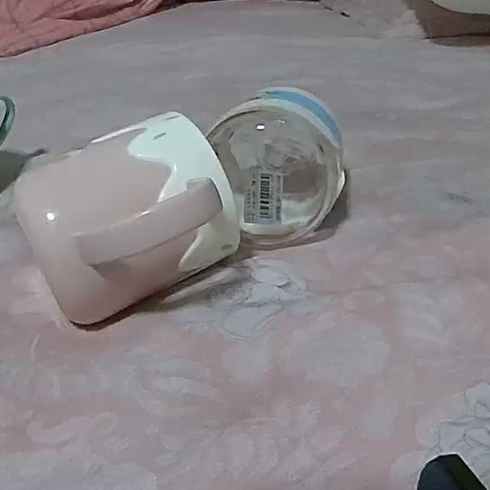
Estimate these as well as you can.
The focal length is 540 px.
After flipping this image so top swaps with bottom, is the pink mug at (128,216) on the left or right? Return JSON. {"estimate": "left"}
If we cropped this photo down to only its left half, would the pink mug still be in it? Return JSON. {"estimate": "yes"}
